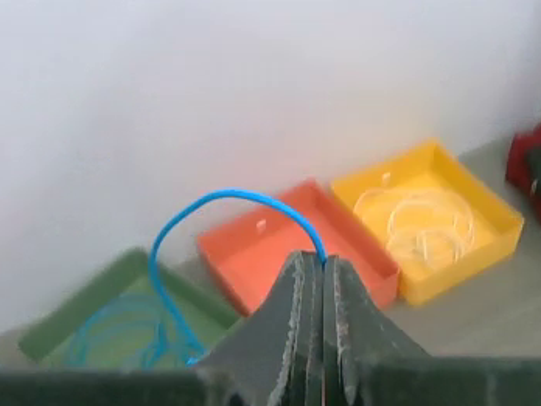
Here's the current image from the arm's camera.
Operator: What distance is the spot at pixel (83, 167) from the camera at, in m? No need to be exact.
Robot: 0.70 metres
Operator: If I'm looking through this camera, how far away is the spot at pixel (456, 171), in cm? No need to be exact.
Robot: 86 centimetres
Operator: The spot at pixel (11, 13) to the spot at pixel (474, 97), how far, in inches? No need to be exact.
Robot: 24 inches
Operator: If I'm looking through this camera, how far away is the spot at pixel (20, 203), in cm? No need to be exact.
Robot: 70 centimetres
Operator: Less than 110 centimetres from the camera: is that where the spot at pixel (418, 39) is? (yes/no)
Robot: Yes
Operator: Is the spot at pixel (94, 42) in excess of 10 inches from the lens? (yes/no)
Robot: Yes
